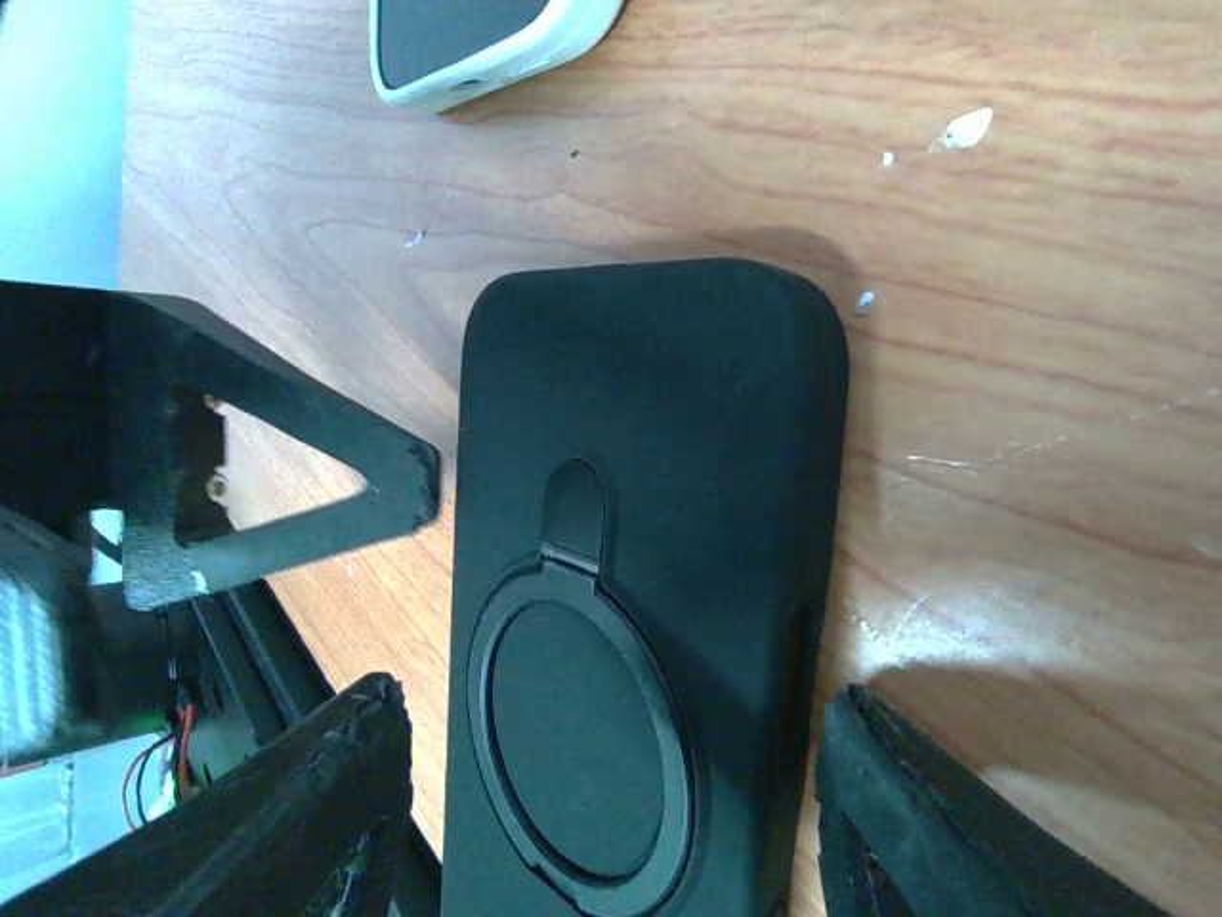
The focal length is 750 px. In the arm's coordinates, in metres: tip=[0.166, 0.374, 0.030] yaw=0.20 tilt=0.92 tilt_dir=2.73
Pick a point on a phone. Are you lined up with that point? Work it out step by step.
Phone: at (440, 52)
Spot straight below the gripper: (677, 691)
Error right in the picture ≈ -0.056 m
Error up in the picture ≈ 0.109 m
Picture right, in the arm's axes = (cos(yaw), sin(yaw)) = (cos(0.20), sin(0.20)) = (0.980, 0.199)
Picture up, in the arm's axes = (-sin(yaw), cos(yaw)) = (-0.199, 0.980)
Move = error right · picture right + error up · picture up = -0.056 · (0.980, 0.199) + 0.109 · (-0.199, 0.980) = (-0.077, 0.096) m
Goal = tip + move = (0.166, 0.374) + (-0.077, 0.096) = (0.089, 0.470) m
Distance to move = √((-0.077)² + 0.096²) = 0.123 m
Lined up (within 0.02 m)? 0.123 ≥ 0.02, so no
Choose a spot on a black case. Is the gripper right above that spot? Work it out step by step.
Black case: at (652, 430)
Spot straight below the gripper: (677, 691)
Error right in the picture ≈ -0.004 m
Error up in the picture ≈ 0.036 m
Picture right, in the arm's axes = (cos(yaw), sin(yaw)) = (cos(0.20), sin(0.20)) = (0.980, 0.199)
Picture up, in the arm's axes = (-sin(yaw), cos(yaw)) = (-0.199, 0.980)
Move = error right · picture right + error up · picture up = -0.004 · (0.980, 0.199) + 0.036 · (-0.199, 0.980) = (-0.011, 0.034) m
Goal = tip + move = (0.166, 0.374) + (-0.011, 0.034) = (0.155, 0.408) m
Distance to move = √((-0.011)² + 0.034²) = 0.036 m
Lined up (within 0.02 m)? 0.036 ≥ 0.02, so no
